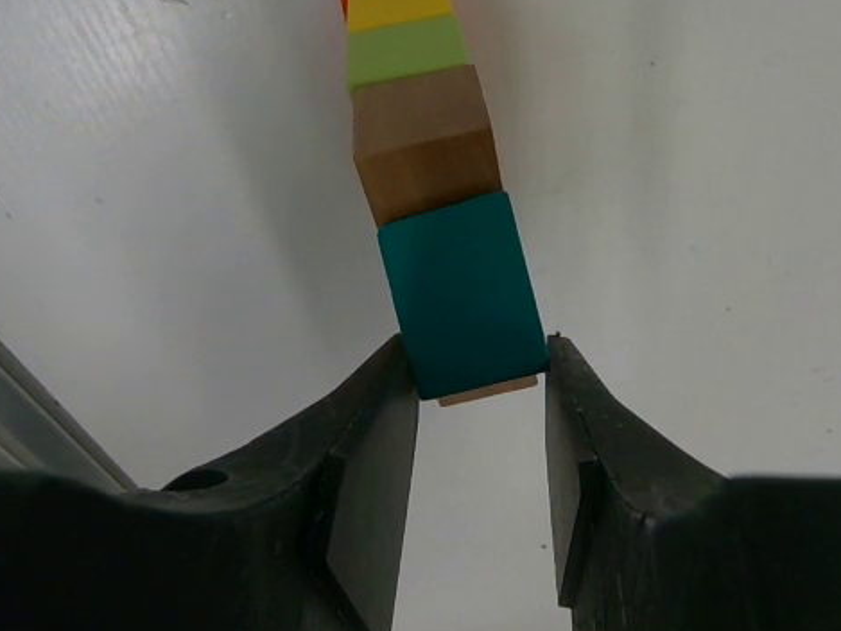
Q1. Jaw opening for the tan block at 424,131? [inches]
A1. About 0.9 in.

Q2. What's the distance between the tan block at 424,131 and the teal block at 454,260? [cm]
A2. Around 2.4 cm.

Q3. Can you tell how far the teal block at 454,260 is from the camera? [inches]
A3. Depth: 5.1 in.

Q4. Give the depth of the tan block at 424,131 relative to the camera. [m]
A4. Looks like 0.123 m.

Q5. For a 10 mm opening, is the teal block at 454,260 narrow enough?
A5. no

